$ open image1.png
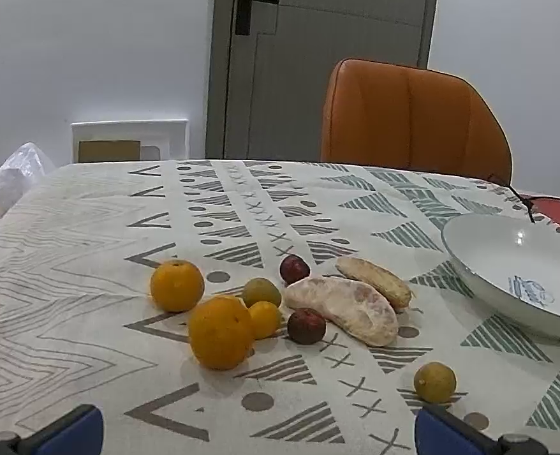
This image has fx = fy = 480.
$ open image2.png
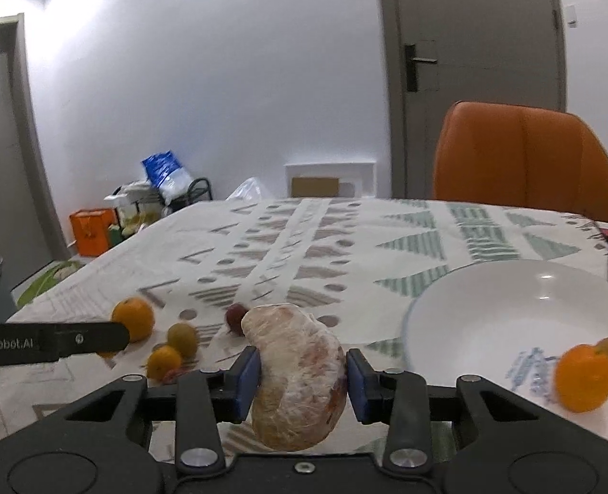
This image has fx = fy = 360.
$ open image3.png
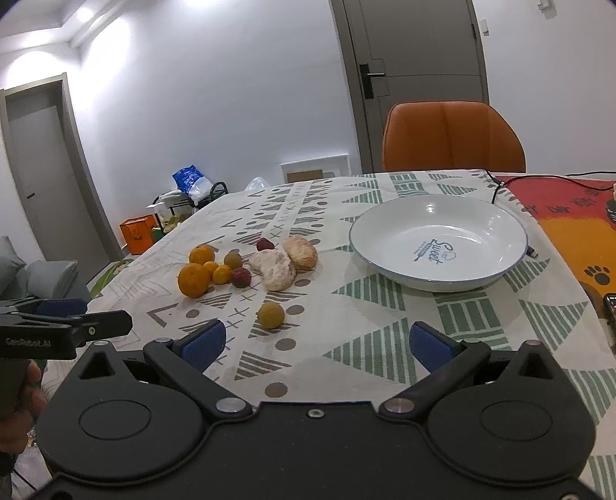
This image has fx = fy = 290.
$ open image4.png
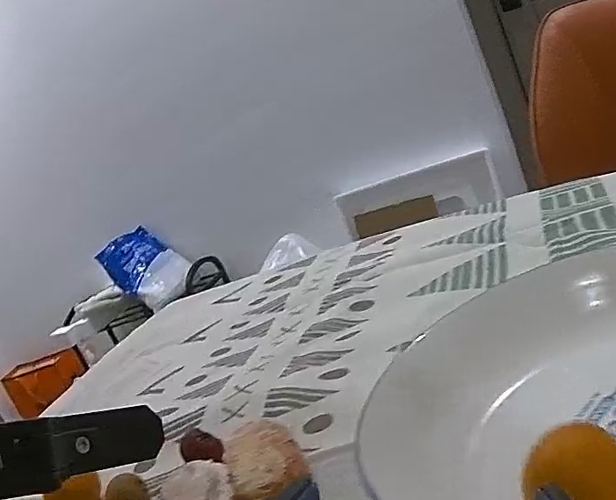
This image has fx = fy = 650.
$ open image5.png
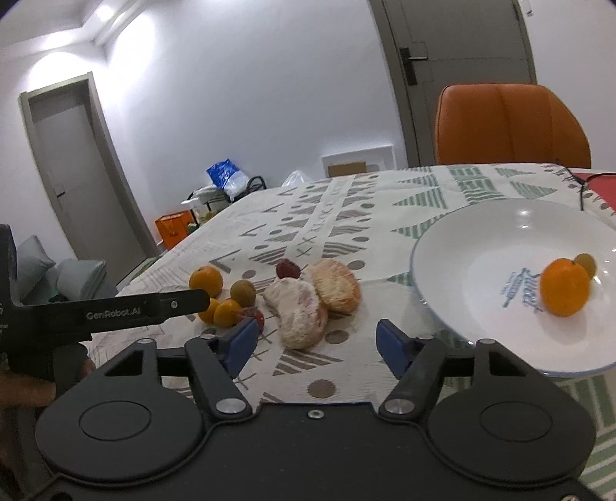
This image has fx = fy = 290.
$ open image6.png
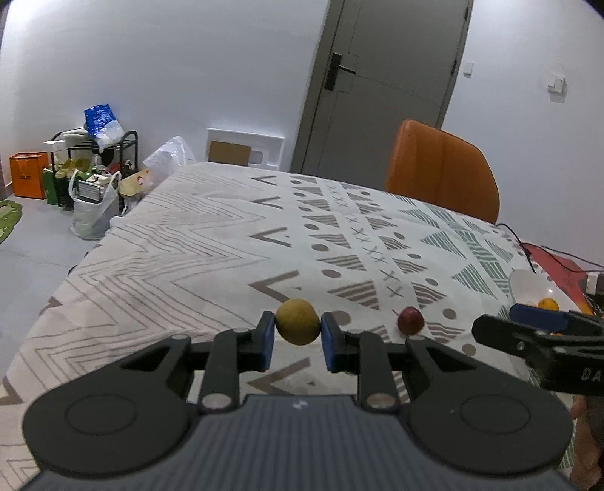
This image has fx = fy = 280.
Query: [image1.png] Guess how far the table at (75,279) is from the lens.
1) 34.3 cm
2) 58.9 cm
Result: 1
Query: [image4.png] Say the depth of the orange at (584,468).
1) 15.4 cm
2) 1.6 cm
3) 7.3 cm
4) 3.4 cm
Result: 1
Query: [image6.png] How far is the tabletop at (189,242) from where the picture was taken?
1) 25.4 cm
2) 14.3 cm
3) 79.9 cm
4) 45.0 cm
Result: 1
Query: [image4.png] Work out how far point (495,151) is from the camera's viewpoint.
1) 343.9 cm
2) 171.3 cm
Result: 2
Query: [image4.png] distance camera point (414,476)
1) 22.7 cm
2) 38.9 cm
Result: 1
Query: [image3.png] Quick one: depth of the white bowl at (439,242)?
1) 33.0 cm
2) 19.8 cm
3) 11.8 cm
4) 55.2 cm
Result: 1
